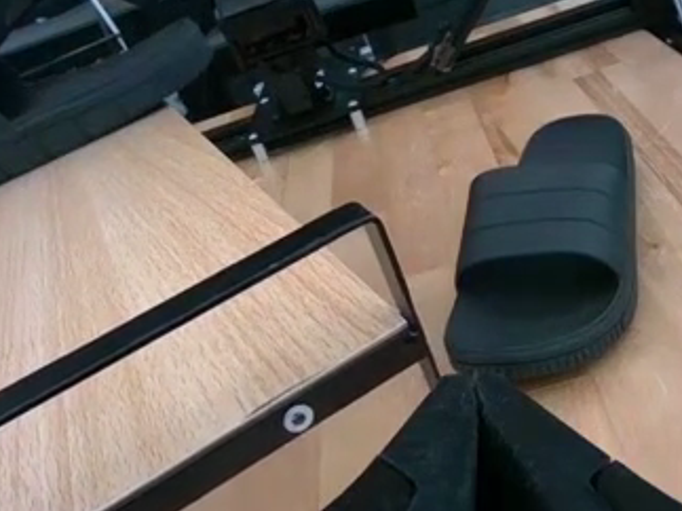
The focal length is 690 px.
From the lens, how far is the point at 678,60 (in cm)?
63.3

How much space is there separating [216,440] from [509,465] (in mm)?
93

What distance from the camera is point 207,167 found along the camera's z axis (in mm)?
314

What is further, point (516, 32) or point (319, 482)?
point (516, 32)

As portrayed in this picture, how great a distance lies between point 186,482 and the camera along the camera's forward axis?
15.2 cm

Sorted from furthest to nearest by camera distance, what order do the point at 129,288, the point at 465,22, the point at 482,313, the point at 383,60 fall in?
the point at 383,60
the point at 465,22
the point at 482,313
the point at 129,288

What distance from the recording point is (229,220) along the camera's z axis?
25.7 centimetres

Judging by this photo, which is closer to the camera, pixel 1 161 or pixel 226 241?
pixel 226 241

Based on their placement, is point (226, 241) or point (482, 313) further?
point (482, 313)

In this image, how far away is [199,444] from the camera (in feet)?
0.509

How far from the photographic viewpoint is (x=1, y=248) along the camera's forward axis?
318 mm

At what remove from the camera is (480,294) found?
0.375 meters

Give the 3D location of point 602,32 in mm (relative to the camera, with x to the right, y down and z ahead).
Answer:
(277, -235, 709)

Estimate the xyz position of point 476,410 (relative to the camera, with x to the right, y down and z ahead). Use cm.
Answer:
(1.8, 2.0, 8.8)

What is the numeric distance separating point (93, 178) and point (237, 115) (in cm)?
49.3

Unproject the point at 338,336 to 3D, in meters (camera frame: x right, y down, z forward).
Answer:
(0.000, 0.020, 0.170)

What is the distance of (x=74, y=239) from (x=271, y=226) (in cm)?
10.1

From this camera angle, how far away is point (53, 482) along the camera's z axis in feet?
0.535

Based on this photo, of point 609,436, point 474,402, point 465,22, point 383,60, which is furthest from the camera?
point 383,60

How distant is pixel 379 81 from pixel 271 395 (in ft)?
2.064

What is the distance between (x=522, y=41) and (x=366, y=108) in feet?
0.599

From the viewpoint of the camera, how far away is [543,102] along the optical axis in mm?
648

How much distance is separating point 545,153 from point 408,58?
36.8 cm
